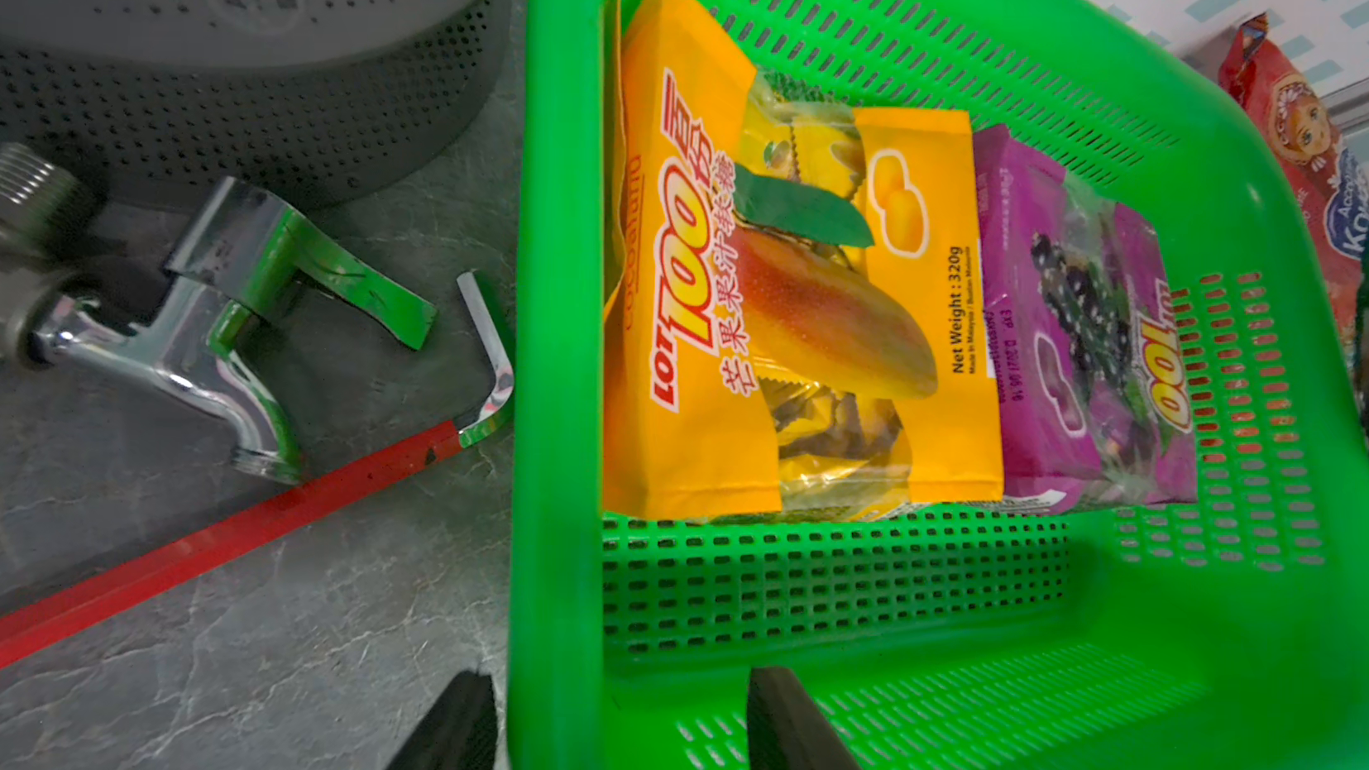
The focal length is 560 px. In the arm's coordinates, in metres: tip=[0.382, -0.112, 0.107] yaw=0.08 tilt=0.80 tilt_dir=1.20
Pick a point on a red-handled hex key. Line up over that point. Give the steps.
Red-handled hex key: pixel (181, 564)
Spot straight below the gripper: (609, 703)
Gap right in the image ≈ -0.084 m
Gap up in the image ≈ 0.020 m
Image right, in the arm's axes = (cos(yaw), sin(yaw)) = (cos(0.08), sin(0.08)) = (0.997, 0.080)
Image up, in the arm's axes = (-sin(yaw), cos(yaw)) = (-0.080, 0.997)
Move = gap right * image right + gap up * image up = -0.084 * (0.997, 0.080) + 0.020 * (-0.080, 0.997) = (-0.085, 0.013) m
Target = tip + move = (0.382, -0.112) + (-0.085, 0.013) = (0.297, -0.099) m
Distance to move = sqrt((-0.085)^2 + 0.013^2) = 0.086 m
Lined up already (within 0.02 m)? 0.086 >= 0.02, so no
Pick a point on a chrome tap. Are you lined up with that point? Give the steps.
Chrome tap: pixel (191, 344)
Spot straight below the gripper: (609, 703)
Gap right in the image ≈ -0.086 m
Gap up in the image ≈ 0.071 m
Image right, in the arm's axes = (cos(yaw), sin(yaw)) = (cos(0.08), sin(0.08)) = (0.997, 0.080)
Image up, in the arm's axes = (-sin(yaw), cos(yaw)) = (-0.080, 0.997)
Move = gap right * image right + gap up * image up = -0.086 * (0.997, 0.080) + 0.071 * (-0.080, 0.997) = (-0.091, 0.064) m
Target = tip + move = (0.382, -0.112) + (-0.091, 0.064) = (0.291, -0.048) m
Distance to move = sqrt((-0.091)^2 + 0.064^2) = 0.111 m
Lined up (within 0.02 m)? 0.111 >= 0.02, so no
